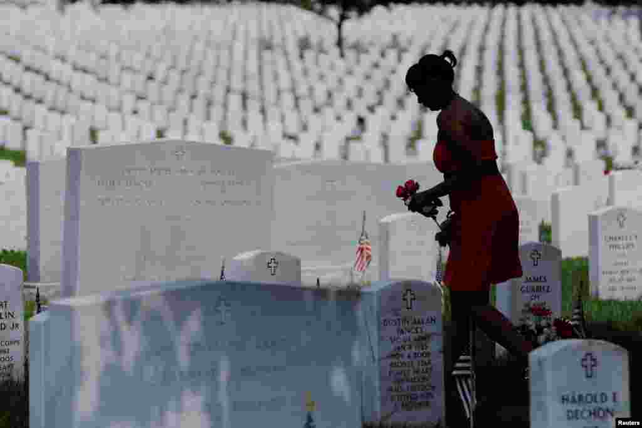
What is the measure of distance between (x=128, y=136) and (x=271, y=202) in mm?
19477

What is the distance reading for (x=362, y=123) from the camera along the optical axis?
44.6 metres

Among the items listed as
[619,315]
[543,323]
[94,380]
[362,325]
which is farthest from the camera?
[619,315]

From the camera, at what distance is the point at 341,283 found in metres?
20.9

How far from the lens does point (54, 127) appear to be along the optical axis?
41.7 m

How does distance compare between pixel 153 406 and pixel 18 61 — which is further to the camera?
pixel 18 61

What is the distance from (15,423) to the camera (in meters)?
11.2

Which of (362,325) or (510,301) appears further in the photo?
(510,301)

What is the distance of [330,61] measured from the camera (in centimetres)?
5897

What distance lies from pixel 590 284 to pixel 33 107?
26965mm

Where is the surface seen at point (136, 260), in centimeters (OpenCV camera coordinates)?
(-143, 36, 1702)

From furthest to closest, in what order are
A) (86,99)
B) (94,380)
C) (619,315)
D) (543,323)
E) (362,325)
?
(86,99)
(619,315)
(543,323)
(362,325)
(94,380)

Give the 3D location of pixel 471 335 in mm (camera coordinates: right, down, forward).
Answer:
(799, 648, 11679)

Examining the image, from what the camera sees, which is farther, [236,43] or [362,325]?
[236,43]

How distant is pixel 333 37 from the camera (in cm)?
6886

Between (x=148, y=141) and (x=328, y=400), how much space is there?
6568 millimetres

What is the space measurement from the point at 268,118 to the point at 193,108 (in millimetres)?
2115

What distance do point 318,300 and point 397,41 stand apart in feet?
192

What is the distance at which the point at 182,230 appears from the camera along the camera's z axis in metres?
17.4

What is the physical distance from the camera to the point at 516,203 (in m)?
21.1

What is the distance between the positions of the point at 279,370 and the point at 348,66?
47257mm

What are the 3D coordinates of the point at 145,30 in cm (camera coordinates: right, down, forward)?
(-558, -585, 6984)

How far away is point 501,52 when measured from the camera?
64947 mm
